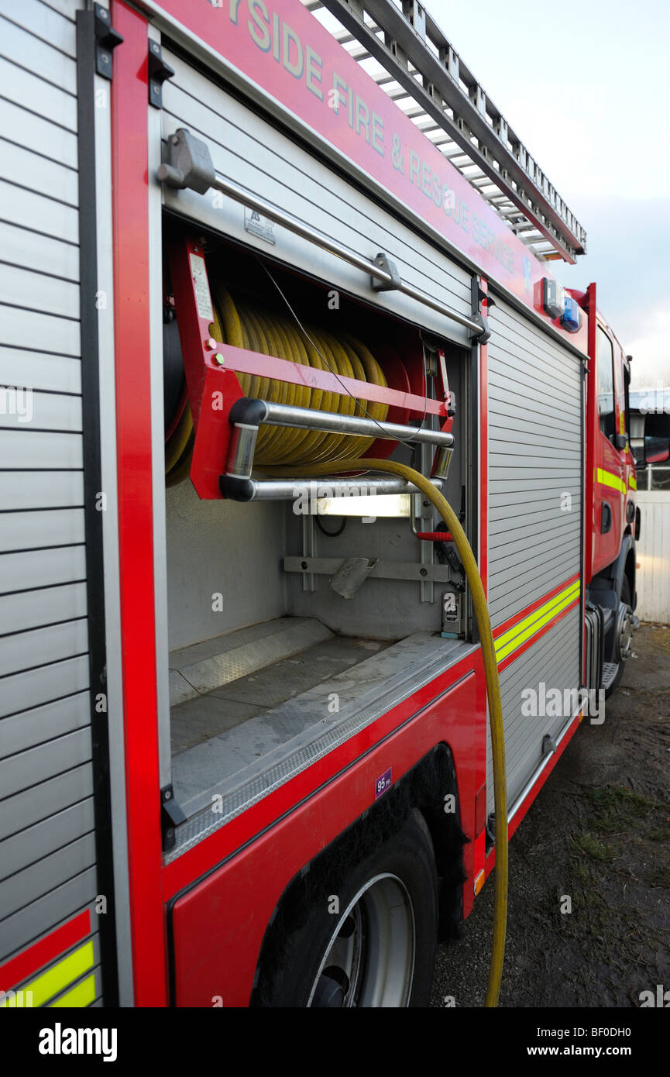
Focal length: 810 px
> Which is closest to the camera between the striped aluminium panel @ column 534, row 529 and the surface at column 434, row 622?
That would be the surface at column 434, row 622.
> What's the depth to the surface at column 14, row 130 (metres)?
About 0.900 metres from the camera.
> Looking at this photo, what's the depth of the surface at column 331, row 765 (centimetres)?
It's roughly 137.8 centimetres from the lens.
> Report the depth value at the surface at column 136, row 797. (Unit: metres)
Looks like 1.029 metres.
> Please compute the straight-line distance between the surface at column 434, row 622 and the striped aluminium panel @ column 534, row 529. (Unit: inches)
About 25.2 inches apart.
